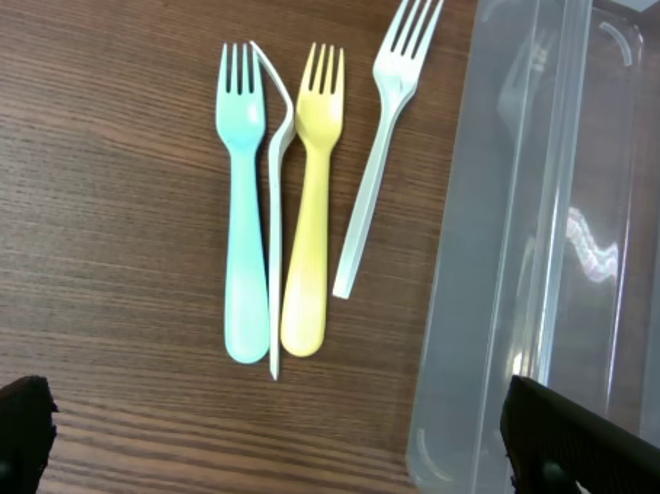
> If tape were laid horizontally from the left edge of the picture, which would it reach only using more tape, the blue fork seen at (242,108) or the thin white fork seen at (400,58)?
The thin white fork.
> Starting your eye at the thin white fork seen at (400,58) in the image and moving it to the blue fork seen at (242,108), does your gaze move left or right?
Left.
